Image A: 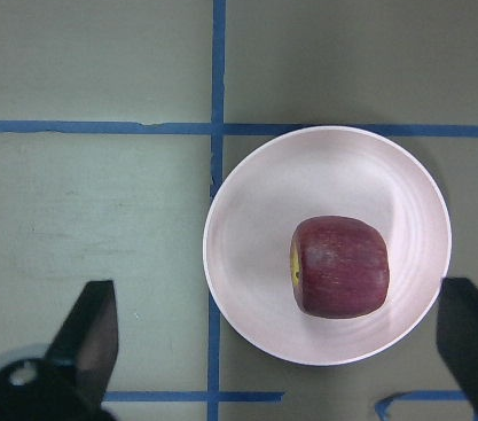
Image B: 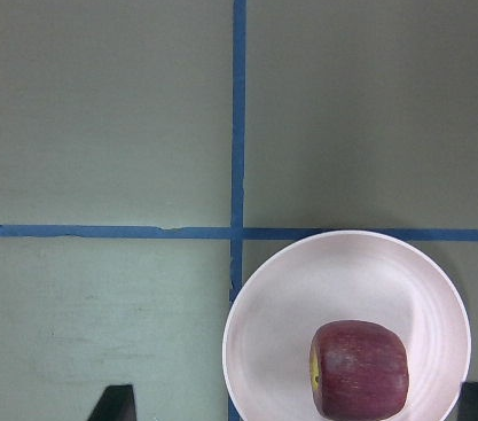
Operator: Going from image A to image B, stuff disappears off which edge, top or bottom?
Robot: bottom
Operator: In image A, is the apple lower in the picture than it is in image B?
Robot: no
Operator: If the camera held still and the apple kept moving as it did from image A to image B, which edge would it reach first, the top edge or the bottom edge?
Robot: the bottom edge
